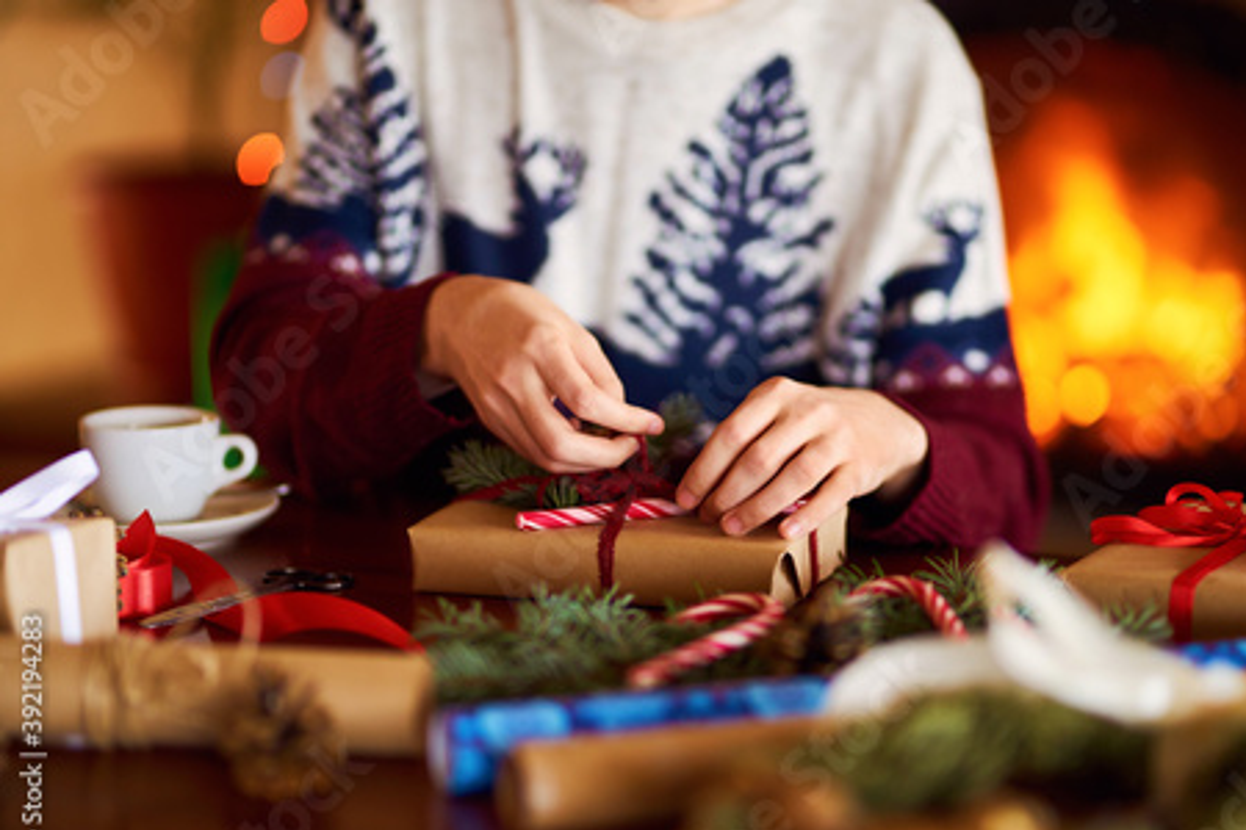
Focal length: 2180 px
The distance from the camera to the blue wrapping paper roll seen at (588, 715) is 916 mm.
The distance from the camera to the red ribbon seen at (220, 582) is 1180 mm.
The distance from the camera to the pine needle sprig seen at (557, 648) is 1019 mm.
The distance from the camera to the surface at (920, 762) is 834 mm.
The distance from the camera to the surface at (339, 684) is 954 mm.
The distance from the camera to the surface at (114, 430) is 1317 mm.
